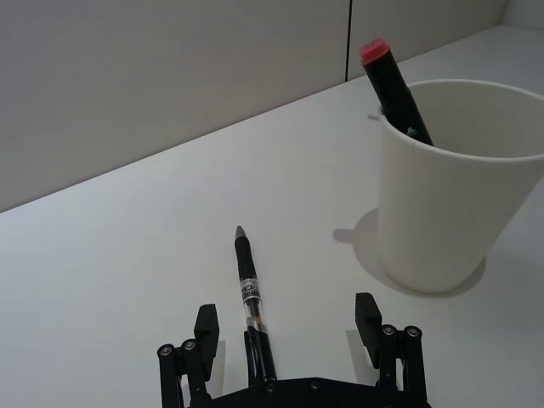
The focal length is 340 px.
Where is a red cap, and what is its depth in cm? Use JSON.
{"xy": [374, 51], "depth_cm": 15.5}
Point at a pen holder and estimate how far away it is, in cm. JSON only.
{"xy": [442, 213], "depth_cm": 17.1}
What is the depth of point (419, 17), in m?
0.523
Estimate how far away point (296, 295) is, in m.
0.238
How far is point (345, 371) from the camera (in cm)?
19.7
